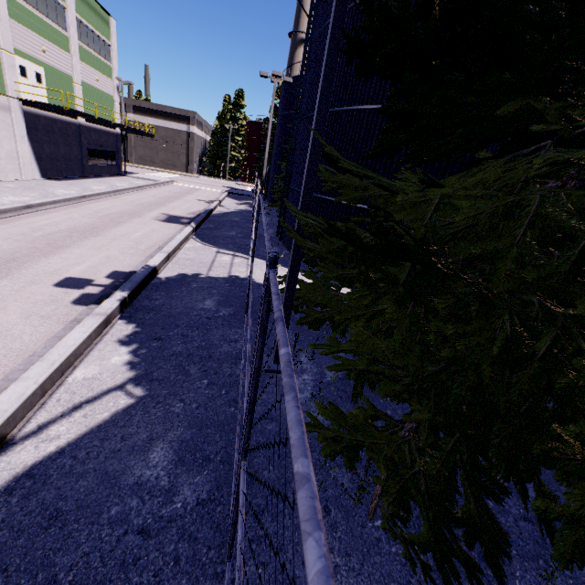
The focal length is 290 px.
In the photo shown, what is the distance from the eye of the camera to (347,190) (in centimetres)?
516

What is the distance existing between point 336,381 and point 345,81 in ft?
34.1

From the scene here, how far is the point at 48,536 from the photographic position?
115 inches

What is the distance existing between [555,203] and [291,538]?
4.76 metres

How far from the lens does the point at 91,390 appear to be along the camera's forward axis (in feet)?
16.3

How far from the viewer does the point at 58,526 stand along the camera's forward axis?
301 centimetres

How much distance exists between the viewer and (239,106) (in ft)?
189

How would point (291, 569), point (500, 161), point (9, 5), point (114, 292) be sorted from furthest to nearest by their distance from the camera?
point (9, 5) > point (114, 292) > point (500, 161) > point (291, 569)

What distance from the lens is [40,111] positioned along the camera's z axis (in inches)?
856

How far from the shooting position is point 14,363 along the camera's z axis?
4980 mm

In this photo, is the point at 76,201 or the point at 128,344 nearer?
the point at 128,344

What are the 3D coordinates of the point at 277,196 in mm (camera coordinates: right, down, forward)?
(-1413, -8950, 27406)

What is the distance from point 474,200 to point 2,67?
28036mm

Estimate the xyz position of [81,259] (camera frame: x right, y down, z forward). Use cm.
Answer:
(-696, -110, 966)

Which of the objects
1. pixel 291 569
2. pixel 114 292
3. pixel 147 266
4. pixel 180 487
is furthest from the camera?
pixel 147 266

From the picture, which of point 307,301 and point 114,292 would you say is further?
point 114,292

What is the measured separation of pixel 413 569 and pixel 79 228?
51.3 feet

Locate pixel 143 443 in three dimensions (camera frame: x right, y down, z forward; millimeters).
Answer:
(-1999, 2023, 3912)

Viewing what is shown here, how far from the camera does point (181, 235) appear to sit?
13.5 metres

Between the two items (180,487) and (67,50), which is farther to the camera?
(67,50)

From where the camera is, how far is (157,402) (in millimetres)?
4684

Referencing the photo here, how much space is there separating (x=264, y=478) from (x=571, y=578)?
142 inches

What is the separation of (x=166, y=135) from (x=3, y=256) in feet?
185
